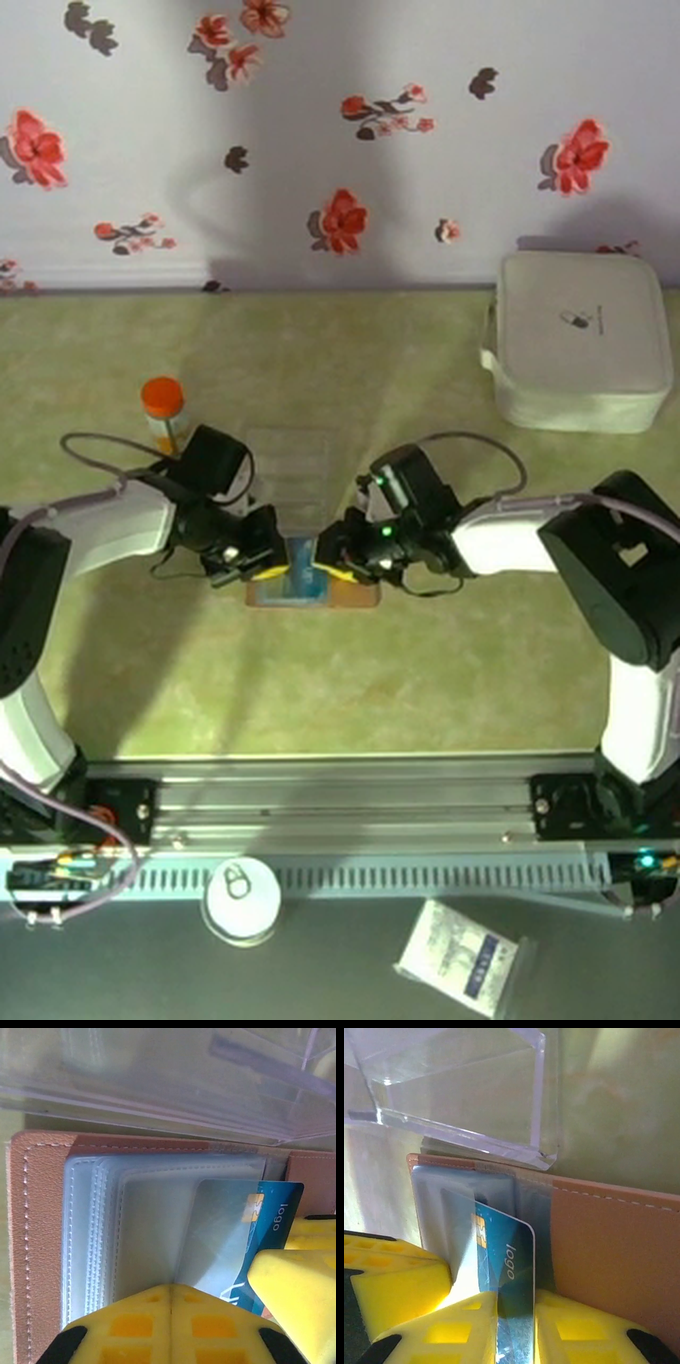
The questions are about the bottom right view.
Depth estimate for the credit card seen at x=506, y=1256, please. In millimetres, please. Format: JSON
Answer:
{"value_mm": 85}
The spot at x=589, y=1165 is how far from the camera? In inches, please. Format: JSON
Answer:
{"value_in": 2.8}
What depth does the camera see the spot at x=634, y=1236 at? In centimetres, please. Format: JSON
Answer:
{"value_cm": 6.4}
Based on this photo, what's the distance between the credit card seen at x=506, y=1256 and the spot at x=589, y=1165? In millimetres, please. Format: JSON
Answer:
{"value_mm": 37}
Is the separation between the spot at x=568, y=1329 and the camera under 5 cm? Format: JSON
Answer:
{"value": false}
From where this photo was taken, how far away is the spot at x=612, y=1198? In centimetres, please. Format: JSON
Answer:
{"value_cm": 6.6}
